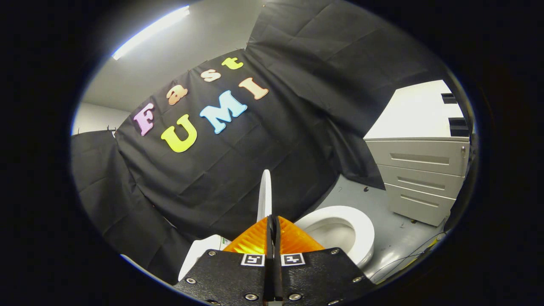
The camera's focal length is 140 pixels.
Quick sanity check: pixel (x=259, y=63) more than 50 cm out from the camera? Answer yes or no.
yes

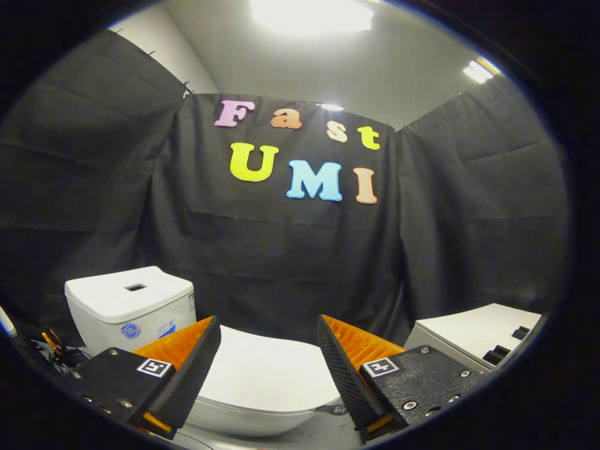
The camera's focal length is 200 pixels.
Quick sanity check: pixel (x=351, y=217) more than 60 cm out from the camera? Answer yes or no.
yes

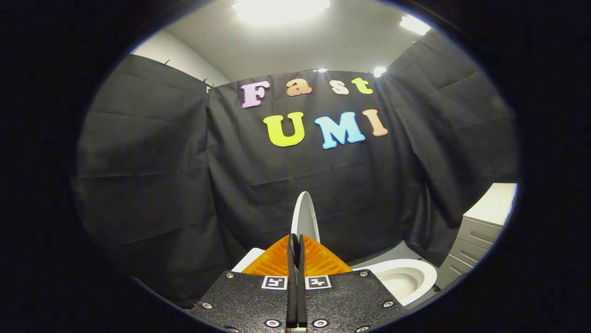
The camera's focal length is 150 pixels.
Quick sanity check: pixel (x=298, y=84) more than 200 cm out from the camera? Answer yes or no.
no

